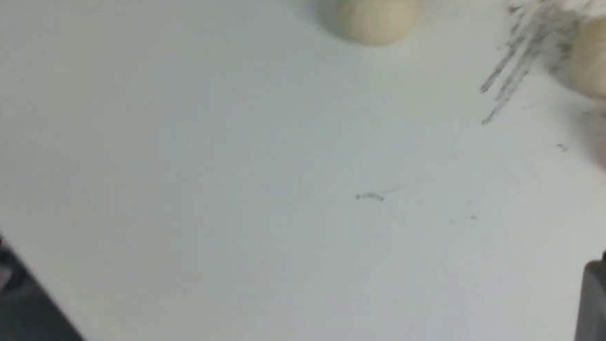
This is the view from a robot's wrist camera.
Determine whether the point at (411, 307) or the point at (53, 194) is closer to the camera.
A. the point at (411, 307)
B. the point at (53, 194)
A.

How far does the point at (602, 3) lie from the point of view of this shot?
A. 21.3 cm
B. 39.0 cm
C. 130.4 cm
D. 71.3 cm
B.

Guess how far the point at (363, 177) is from the lens.
A. 19.0 cm
B. 38.4 cm
B.

